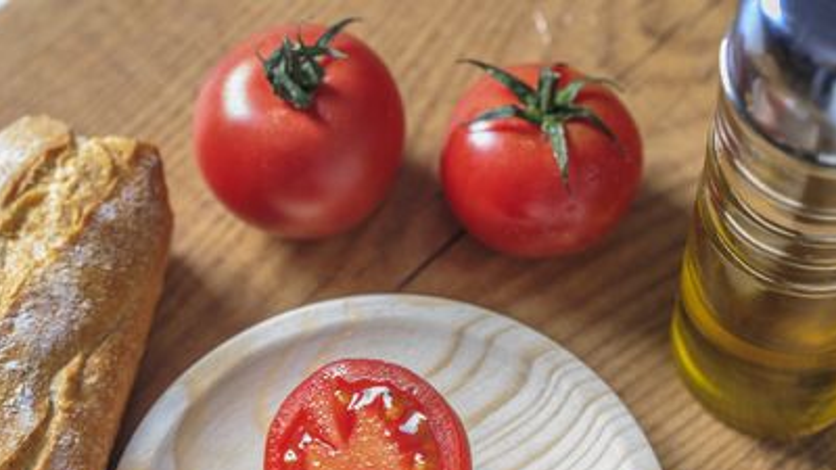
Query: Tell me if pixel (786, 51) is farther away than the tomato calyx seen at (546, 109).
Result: No.
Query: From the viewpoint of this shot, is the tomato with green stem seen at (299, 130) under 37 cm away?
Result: No.
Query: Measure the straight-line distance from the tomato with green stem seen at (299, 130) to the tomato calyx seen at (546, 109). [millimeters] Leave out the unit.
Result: 79
